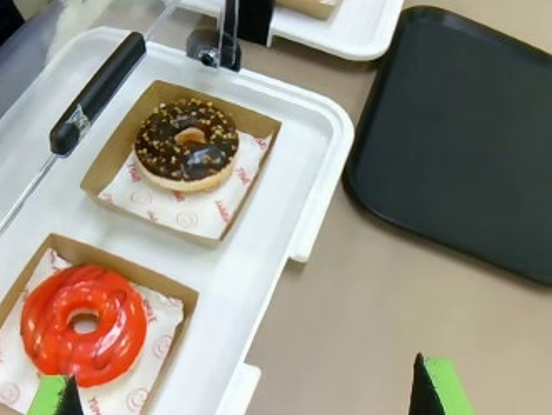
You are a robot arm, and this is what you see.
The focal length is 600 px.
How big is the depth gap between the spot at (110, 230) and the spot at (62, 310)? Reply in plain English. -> The camera's distance to the spot at (110, 230) is greater than its distance to the spot at (62, 310) by 81 mm.
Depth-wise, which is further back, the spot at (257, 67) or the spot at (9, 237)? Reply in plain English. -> Of the spot at (257, 67) and the spot at (9, 237), the more distant from the viewpoint is the spot at (257, 67).
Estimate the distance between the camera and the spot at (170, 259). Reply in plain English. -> From where the picture was taken, the spot at (170, 259) is about 491 mm away.
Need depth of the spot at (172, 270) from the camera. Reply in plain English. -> Along the camera's viewing axis, the spot at (172, 270) is 485 mm out.
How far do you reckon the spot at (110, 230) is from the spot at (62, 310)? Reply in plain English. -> The spot at (62, 310) lies at a distance from the spot at (110, 230) of about 100 mm.
